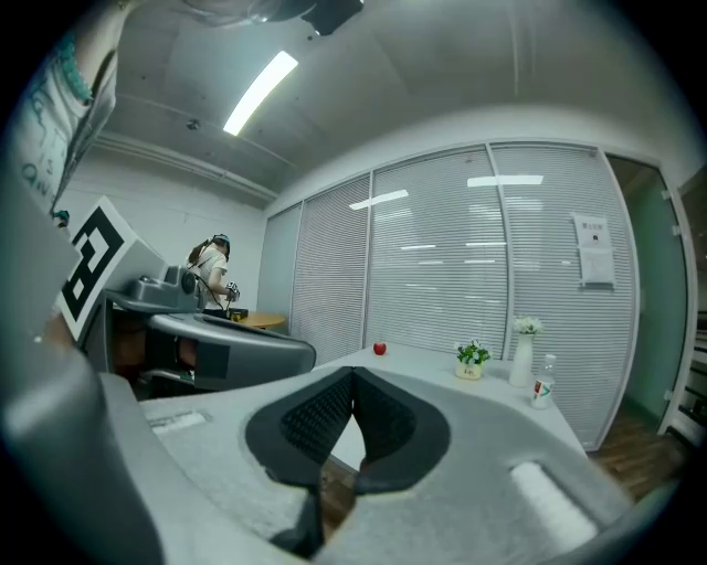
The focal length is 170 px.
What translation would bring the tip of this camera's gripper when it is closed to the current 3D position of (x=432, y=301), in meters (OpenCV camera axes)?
(0.586, 0.088, 1.064)

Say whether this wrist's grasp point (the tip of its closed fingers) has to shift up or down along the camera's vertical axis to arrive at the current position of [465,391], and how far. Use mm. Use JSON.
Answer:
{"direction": "down", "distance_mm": 386}

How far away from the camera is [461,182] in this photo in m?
1.10

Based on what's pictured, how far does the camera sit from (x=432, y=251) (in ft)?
3.96

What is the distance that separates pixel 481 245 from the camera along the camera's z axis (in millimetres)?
1003

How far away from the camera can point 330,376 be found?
0.314 ft

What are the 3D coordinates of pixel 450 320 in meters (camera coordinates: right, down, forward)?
(0.682, 0.270, 1.082)

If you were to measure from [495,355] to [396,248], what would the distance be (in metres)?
1.11

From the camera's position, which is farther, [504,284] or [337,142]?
[337,142]

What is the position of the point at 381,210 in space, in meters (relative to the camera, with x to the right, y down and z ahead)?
(0.256, -0.696, 1.502)

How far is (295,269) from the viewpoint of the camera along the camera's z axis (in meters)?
2.15

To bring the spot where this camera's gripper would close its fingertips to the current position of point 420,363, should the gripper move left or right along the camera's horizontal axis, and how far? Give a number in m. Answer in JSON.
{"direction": "right", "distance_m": 0.379}

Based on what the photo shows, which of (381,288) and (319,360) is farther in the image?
(319,360)

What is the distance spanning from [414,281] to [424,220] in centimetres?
52.0

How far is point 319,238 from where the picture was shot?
6.377 feet

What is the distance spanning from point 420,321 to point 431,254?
0.53 metres

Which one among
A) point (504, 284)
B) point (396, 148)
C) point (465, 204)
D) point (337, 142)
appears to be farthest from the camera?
point (337, 142)

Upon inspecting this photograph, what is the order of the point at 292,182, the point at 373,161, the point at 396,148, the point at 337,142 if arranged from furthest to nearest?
the point at 292,182
the point at 337,142
the point at 373,161
the point at 396,148

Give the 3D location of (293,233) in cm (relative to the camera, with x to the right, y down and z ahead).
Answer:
(-89.9, -72.6, 229.6)

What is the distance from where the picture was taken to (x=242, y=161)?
234.9 centimetres

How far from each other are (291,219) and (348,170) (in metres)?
1.15

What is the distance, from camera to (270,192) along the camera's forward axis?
8.741 feet

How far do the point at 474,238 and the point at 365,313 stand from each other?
3.522 feet

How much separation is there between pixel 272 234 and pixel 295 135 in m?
1.73

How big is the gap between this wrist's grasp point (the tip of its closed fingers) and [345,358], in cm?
87.9

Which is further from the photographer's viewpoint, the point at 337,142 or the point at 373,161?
the point at 337,142

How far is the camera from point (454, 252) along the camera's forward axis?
1.11 meters
